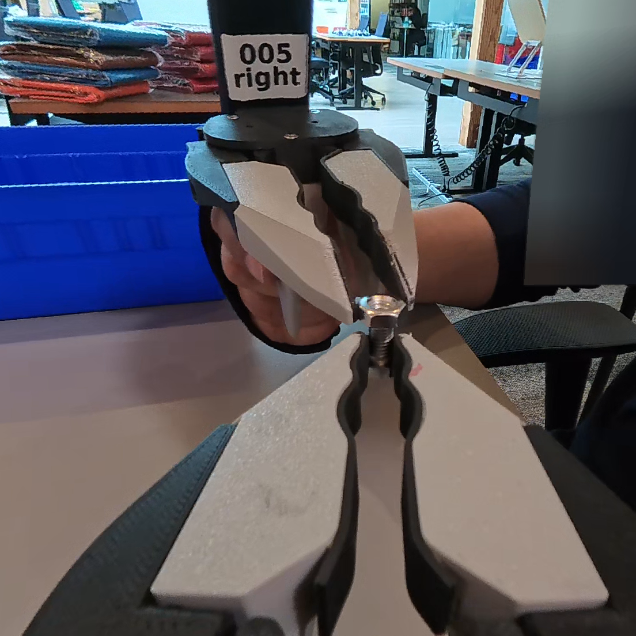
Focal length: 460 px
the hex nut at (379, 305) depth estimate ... 14.3 centimeters
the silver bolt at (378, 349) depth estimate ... 13.6 centimeters
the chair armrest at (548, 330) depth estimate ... 47.0 centimeters
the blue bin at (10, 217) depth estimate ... 35.7 centimeters
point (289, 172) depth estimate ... 20.2 centimeters
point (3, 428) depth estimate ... 29.4 centimeters
